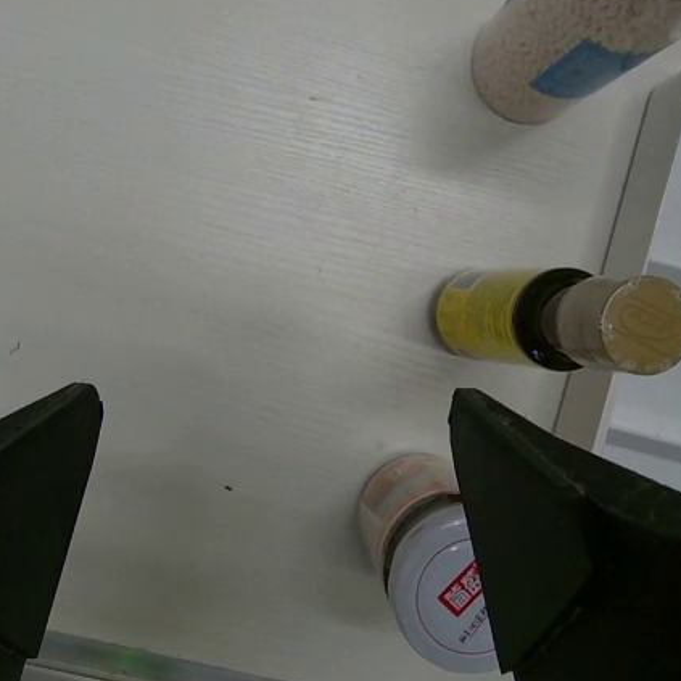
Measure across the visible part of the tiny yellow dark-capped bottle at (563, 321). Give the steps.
Real size ≈ 3.5 cm
Edge pixels: (562, 371), (566, 268)
Size in pixels = √((566 − 562)² + (371 − 268)²) = 103 px
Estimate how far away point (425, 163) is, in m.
0.317
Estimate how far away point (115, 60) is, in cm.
30.8
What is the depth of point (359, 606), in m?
0.326
